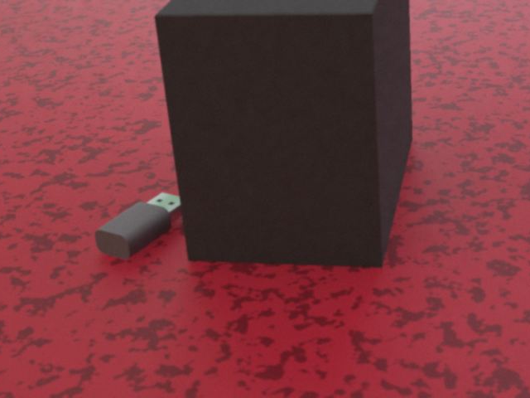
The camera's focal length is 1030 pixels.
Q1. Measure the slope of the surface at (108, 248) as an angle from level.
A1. About 90°.

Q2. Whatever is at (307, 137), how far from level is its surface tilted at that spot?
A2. About 90°.

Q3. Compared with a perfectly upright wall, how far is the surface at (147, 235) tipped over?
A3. About 1°.

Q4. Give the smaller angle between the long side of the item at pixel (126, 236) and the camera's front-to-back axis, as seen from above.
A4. About 36°.

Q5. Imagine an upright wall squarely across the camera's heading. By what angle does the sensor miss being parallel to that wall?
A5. About 26°.

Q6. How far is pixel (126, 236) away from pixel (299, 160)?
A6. About 6.5cm.

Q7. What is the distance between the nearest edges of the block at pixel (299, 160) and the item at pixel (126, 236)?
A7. About 0.8cm.

